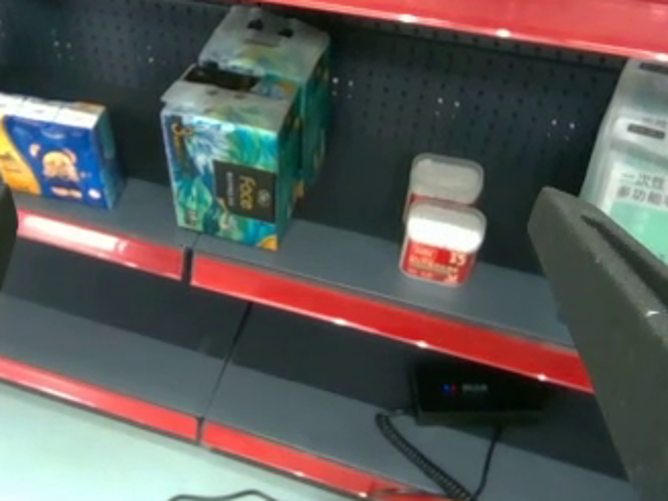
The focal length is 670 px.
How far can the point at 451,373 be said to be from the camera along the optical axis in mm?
1085

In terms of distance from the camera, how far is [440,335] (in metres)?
0.776

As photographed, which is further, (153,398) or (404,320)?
(153,398)

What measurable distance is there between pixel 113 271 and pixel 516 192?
68.4 cm

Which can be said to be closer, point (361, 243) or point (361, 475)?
point (361, 243)

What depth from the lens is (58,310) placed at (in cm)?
108.6

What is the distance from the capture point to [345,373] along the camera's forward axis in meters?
1.085

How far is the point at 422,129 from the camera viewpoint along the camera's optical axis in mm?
905

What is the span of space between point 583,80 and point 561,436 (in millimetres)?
554

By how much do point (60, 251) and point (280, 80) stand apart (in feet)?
2.151

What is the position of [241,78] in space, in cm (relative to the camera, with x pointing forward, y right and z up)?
(72.0, -10.2, 18.9)

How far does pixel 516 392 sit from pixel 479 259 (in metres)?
0.326

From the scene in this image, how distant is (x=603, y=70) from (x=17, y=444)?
108.4 cm

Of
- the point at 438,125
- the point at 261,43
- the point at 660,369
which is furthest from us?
the point at 438,125

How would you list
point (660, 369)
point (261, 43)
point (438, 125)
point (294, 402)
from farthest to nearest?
point (294, 402) > point (438, 125) > point (261, 43) > point (660, 369)

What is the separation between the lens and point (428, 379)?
3.531 feet

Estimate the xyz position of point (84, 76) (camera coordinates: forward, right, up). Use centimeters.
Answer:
(96.7, -38.0, 26.7)

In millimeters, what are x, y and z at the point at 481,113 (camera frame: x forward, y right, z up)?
(876, 183, 174)

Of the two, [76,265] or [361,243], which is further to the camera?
[76,265]

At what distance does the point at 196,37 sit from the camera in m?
0.882

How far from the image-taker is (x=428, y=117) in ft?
2.930

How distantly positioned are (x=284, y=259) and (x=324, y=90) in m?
0.214

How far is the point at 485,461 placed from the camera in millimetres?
1055
